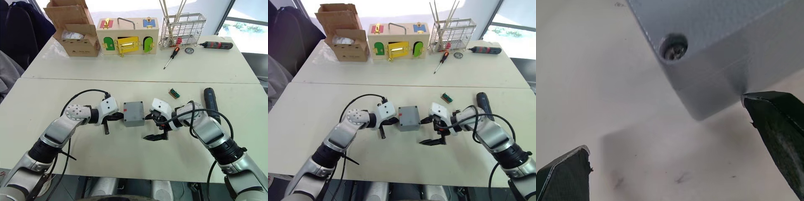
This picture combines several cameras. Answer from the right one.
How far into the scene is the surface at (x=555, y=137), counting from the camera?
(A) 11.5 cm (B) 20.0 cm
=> (A) 11.5 cm
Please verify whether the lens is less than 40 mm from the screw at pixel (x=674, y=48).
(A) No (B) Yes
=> (A) No
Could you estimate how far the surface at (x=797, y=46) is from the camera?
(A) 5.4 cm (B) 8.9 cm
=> (B) 8.9 cm
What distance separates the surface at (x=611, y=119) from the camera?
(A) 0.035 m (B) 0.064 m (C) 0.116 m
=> (C) 0.116 m
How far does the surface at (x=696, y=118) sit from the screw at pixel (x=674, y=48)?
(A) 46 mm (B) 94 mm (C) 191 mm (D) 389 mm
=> (A) 46 mm
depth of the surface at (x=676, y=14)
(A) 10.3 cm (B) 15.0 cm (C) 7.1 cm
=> (C) 7.1 cm
